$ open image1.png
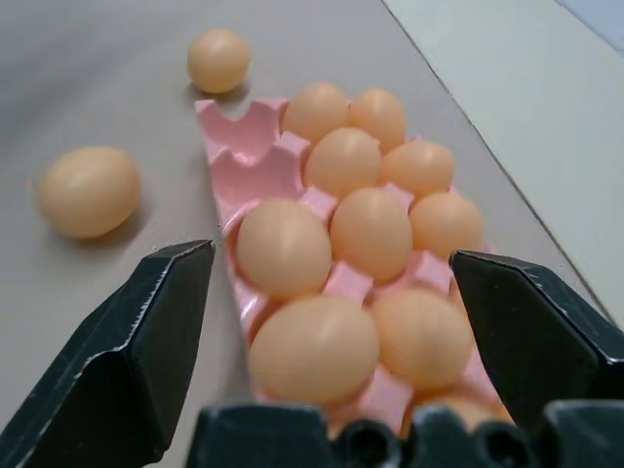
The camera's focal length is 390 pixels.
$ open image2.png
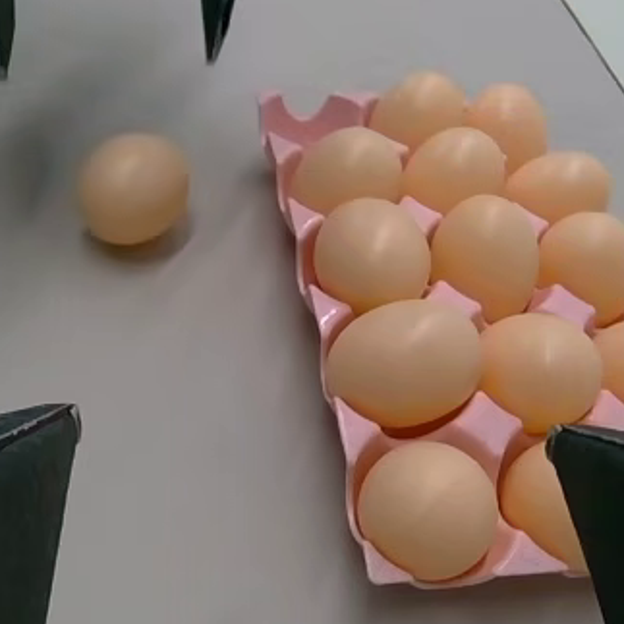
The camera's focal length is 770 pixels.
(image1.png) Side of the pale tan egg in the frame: left.
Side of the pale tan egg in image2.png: right.
